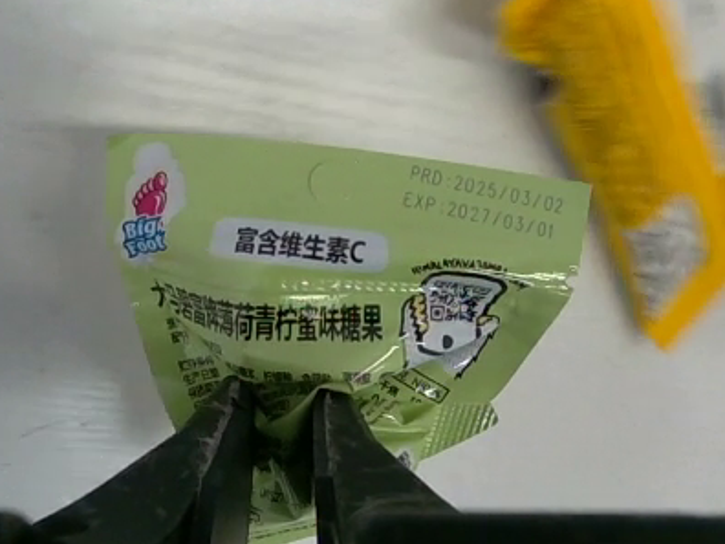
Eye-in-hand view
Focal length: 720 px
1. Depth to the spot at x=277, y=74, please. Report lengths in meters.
Roughly 0.173 m.
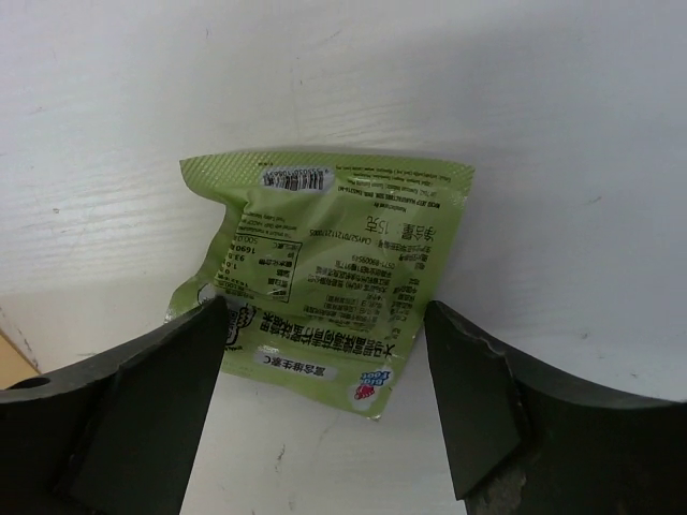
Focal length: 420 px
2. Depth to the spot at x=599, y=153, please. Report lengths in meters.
Roughly 0.126 m.
